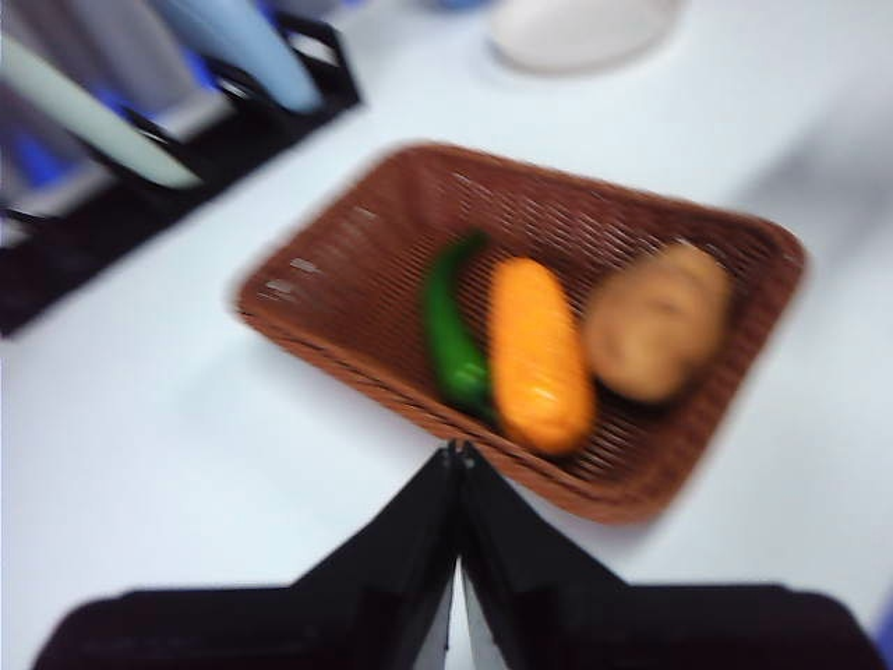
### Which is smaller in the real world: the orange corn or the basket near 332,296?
the orange corn

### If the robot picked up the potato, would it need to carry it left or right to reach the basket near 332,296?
left

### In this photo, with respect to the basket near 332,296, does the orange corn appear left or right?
right

